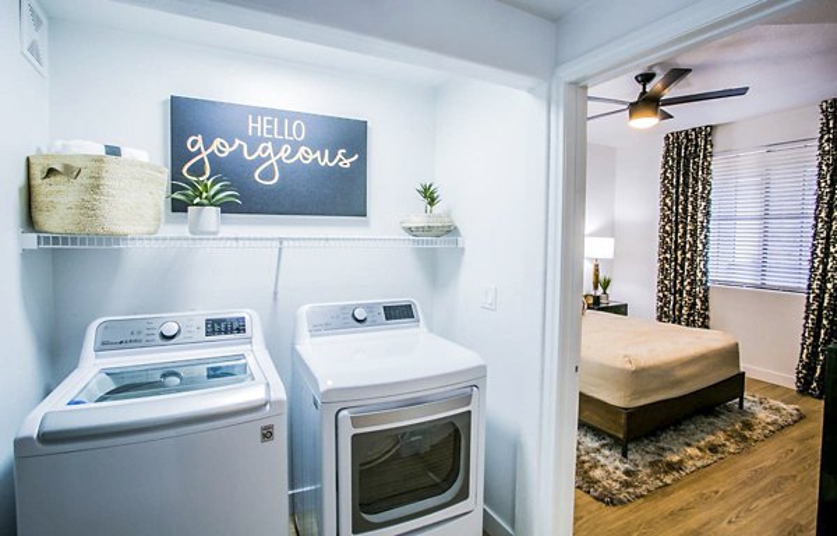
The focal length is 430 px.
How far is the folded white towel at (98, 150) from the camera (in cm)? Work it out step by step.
Opposite edges: (50, 145), (149, 154)
Real size: about 33.8 cm
Size in pixels = sqrt((149 - 50)^2 + (154 - 145)^2) = 99 px
Depth = focal length * real size / size in pixels = 430 * 33.8 / 99 = 146.8 cm
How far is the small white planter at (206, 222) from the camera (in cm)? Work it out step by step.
Opposite edges: (187, 220), (220, 220)
Real size: about 13.3 cm
Size in pixels = 220 - 187 = 33 px
Depth = focal length * real size / size in pixels = 430 * 13.3 / 33 = 173.3 cm
